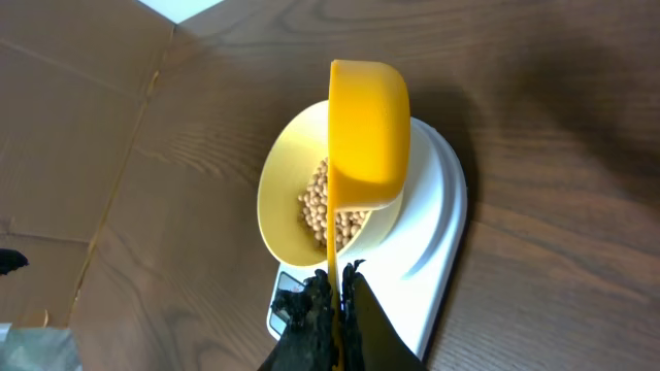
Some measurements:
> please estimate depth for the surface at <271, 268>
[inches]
14.2 in
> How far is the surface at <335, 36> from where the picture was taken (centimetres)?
39.7 cm
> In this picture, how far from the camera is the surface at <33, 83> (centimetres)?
70.9 cm
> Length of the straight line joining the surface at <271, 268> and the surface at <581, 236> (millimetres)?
274 mm
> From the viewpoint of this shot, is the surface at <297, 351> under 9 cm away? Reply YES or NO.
YES
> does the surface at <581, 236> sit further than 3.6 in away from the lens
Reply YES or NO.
YES
